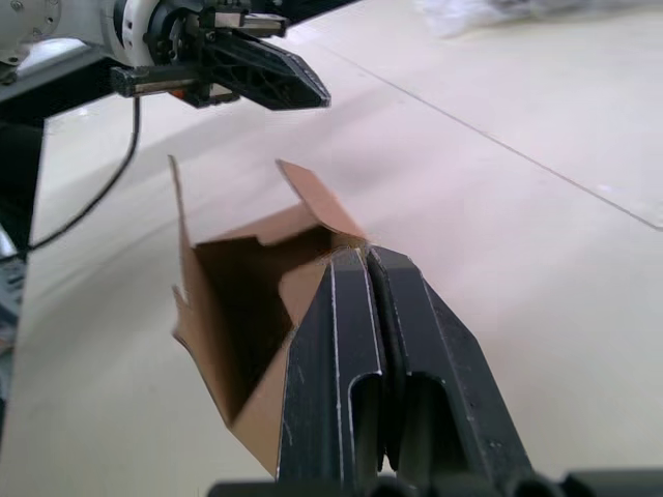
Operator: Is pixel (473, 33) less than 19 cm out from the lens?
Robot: no
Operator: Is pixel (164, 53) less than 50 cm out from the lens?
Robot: yes
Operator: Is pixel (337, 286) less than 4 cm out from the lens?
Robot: no
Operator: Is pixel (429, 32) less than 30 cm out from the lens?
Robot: no
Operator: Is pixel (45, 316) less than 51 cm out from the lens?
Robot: yes
